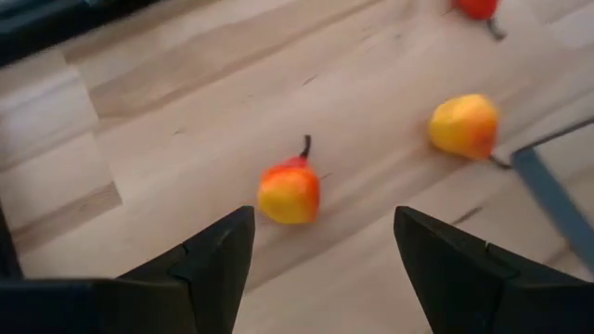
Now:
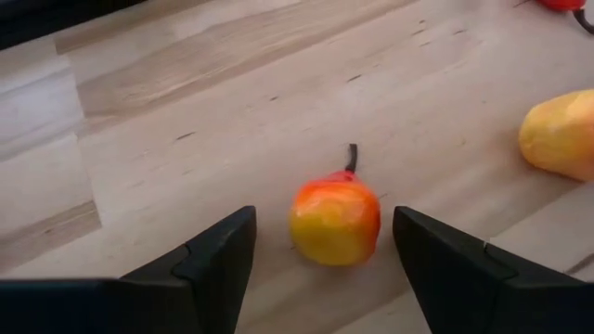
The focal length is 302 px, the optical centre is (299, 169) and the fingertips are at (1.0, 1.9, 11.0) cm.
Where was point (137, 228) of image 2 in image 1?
[150, 202]
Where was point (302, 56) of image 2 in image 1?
[269, 61]
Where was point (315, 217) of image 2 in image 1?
[275, 192]
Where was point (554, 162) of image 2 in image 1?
[448, 147]
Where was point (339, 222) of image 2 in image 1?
[292, 195]
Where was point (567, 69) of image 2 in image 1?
[475, 70]
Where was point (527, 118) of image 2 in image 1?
[434, 114]
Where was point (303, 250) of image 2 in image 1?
[270, 214]
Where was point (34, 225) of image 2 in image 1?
[71, 204]
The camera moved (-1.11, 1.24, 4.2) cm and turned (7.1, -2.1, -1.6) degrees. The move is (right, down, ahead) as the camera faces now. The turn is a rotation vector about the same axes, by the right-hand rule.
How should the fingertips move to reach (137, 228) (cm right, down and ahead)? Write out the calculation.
Same point in image 1: (150, 202)
Lens distortion: small
Corrected for the turn = (150, 202) rotated by (-7.1, 2.1, 1.6) degrees = (159, 236)
Shift in x = 159 - 137 = 22 px
Pixels from centre = 159 - 299 = -140 px
Depth = (focal length × move right - pixels from centre × move ahead) / shift = (302 × (-1.11) - (-140) × 4.2) / 22 = (-335.22 - (-588)) / 22 = 252.78 / 22 = 11.5 cm
Right of the camera = (x - centre x) × depth / focal length = (137 - 299) × 11.5 / 302 = -6.2 cm
Down from the camera = (y - centre y) × depth / focal length = (228 - 169) × 11.5 / 302 = 2.2 cm
Offset = (right, down, depth) - fingertips = (-6.2, 2.2, 11.5) - (1.0, 1.9, 11.0) = (-7.2, 0.3, 0.5) cm
Between the fingers? no
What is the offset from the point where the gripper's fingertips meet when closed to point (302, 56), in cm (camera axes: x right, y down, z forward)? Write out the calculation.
Same point in image 1: (269, 61)
Lens distortion: small
Corrected for the turn = (269, 61) rotated by (-7.1, 2.1, 1.6) degrees = (283, 101)
Shift in y = 101 - 56 = 45 px
Pixels from centre = 101 - 169 = -68 px
Depth = (focal length × move down - pixels from centre × move ahead) / shift = (302 × 1.24 - (-68) × 4.2) / 45 = (374.48 - (-285.6)) / 45 = 660.08 / 45 = 14.7 cm
Right of the camera = (x - centre x) × depth / focal length = (302 - 299) × 14.7 / 302 = 0.1 cm
Down from the camera = (y - centre y) × depth / focal length = (56 - 169) × 14.7 / 302 = -5.5 cm
Offset = (right, down, depth) - fingertips = (0.1, -5.5, 14.7) - (1.0, 1.9, 11.0) = (-0.9, -7.4, 3.7) cm
Between the fingers? no
